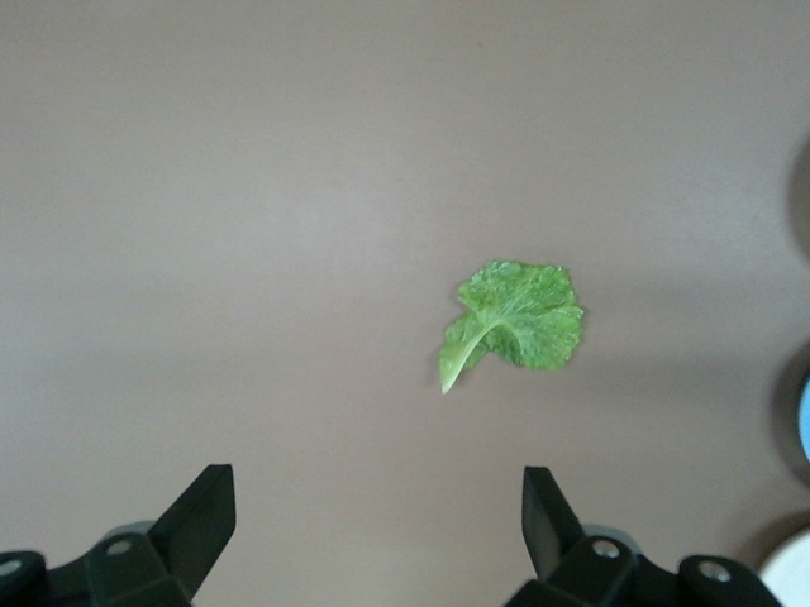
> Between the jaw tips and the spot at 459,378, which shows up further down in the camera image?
In the camera image, the jaw tips appear further down.
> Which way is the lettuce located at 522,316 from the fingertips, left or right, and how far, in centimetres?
I need to move sideways to line up with the lettuce located at 522,316, and the move is 12.6 centimetres to the right.
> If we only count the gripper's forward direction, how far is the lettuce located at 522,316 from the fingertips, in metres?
The remaining forward travel before the fingers are even with the lettuce located at 522,316 is 0.346 metres.
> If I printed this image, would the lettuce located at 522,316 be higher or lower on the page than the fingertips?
The lettuce located at 522,316 is higher in the image.
